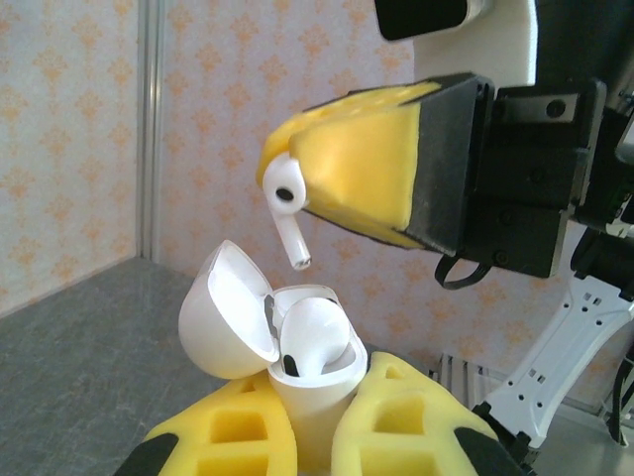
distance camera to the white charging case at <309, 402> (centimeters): 7.3
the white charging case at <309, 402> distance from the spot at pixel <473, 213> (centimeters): 10.5
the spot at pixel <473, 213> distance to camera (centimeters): 14.8
